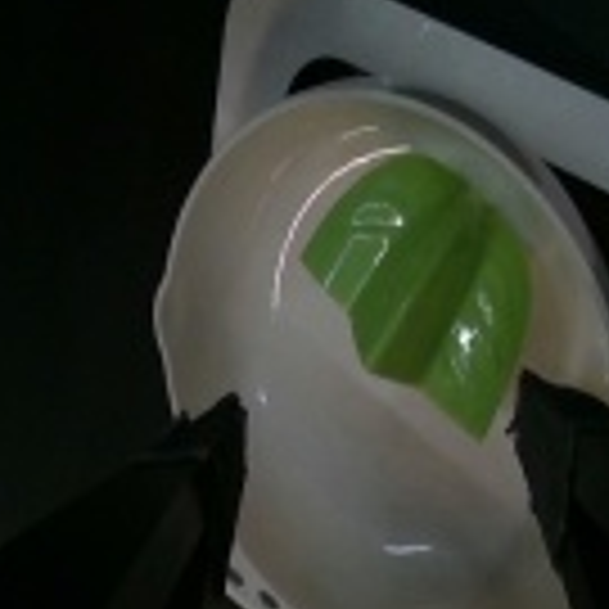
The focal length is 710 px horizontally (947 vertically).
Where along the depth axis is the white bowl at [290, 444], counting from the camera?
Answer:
Somewhere near 0.208 meters.
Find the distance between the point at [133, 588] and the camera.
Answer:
Estimated at 0.086 meters.
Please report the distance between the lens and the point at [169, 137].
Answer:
Maybe 0.260 meters.
